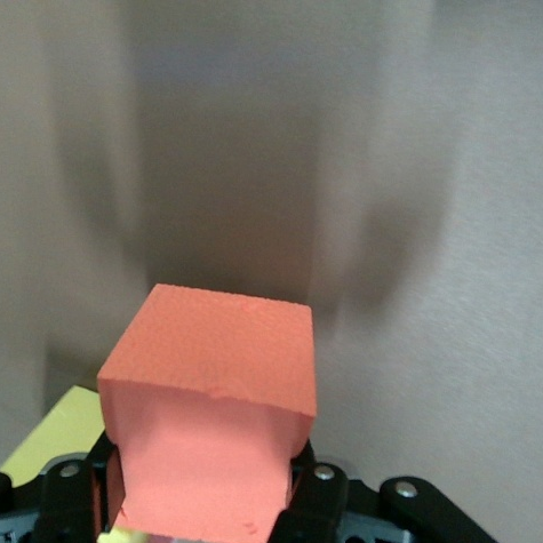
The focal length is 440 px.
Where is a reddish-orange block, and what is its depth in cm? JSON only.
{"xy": [206, 380], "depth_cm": 12.3}
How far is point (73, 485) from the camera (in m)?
0.108
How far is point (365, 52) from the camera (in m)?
0.135
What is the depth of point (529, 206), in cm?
13.6
